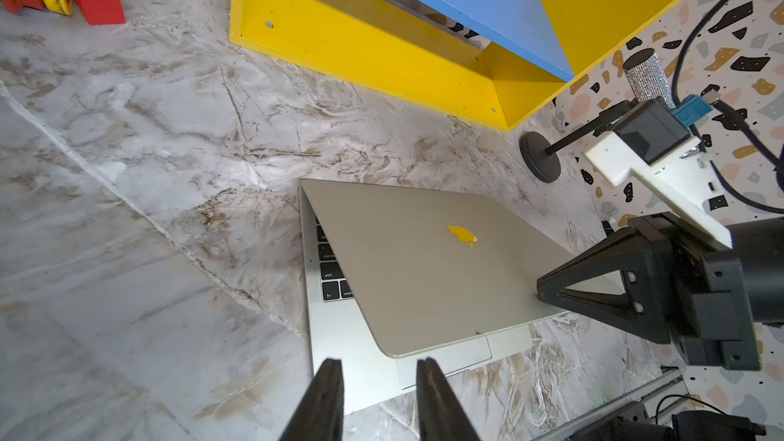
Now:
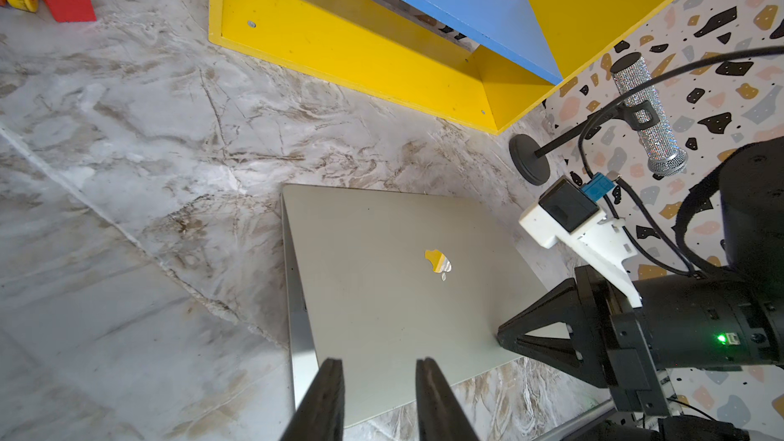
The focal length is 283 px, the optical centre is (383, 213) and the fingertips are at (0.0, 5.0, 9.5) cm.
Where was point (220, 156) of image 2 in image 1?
[242, 152]
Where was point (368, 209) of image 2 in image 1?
[387, 200]
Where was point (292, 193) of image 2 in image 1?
[311, 187]
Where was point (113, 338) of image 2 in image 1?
[146, 323]
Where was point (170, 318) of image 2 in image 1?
[198, 306]
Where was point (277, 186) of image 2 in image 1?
[295, 181]
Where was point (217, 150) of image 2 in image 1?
[238, 146]
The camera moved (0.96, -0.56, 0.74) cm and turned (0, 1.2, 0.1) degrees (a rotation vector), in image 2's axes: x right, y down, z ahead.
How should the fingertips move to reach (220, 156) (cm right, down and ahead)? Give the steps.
Match in image 1: (242, 152)
Lens distortion: small
Corrected for the turn = (242, 152) rotated by (0, -1.2, -0.1) degrees = (234, 152)
Shift in x = 234 - 220 = 14 px
Pixels from centre = 234 - 383 = -149 px
Depth = (focal length · move right - pixels from centre · move ahead) / shift = (283 · 0.96 - (-149) · 0.74) / 14 = (271.68 - (-110.26)) / 14 = 381.94 / 14 = 27.3 cm
Right of the camera ≈ -15.7 cm
Down from the camera ≈ -5.2 cm
From the fingertips = (right, down, depth) - fingertips = (-15.7, -5.2, 27.3) - (0.0, 5.0, 9.5) = (-15.7, -10.2, 17.8) cm
If I closed now, would that point be between the fingertips? no
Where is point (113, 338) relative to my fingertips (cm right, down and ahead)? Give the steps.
Match in image 1: (146, 323)
Lens distortion: small
Corrected for the turn = (146, 323) rotated by (0, -1.2, -0.1) degrees = (136, 325)
Shift in x = 136 - 113 = 23 px
Pixels from centre = 136 - 383 = -247 px
Depth = (focal length · move right - pixels from centre · move ahead) / shift = (283 · 0.96 - (-247) · 0.74) / 23 = (271.68 - (-182.78)) / 23 = 454.46 / 23 = 19.8 cm
Right of the camera ≈ -18.9 cm
Down from the camera ≈ 8.2 cm
From the fingertips = (right, down, depth) - fingertips = (-18.9, 8.2, 19.8) - (0.0, 5.0, 9.5) = (-18.9, 3.2, 10.3) cm
If I closed now, would that point be between the fingertips? no
